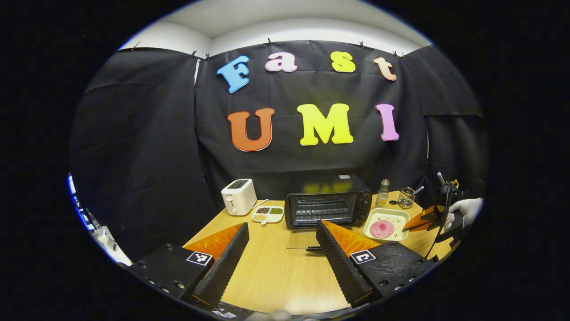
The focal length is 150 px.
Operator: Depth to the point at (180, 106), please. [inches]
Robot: Roughly 25.7 in from the viewpoint.
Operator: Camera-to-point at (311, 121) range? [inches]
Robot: Roughly 31.4 in from the viewpoint.
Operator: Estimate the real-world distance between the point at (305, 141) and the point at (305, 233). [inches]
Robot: They're about 22.2 in apart.
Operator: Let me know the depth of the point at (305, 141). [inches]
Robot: That's 32.3 in.
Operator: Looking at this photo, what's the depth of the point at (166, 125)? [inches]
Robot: Depth: 23.3 in.
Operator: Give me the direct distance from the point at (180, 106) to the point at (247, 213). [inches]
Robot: It comes to 33.1 in.
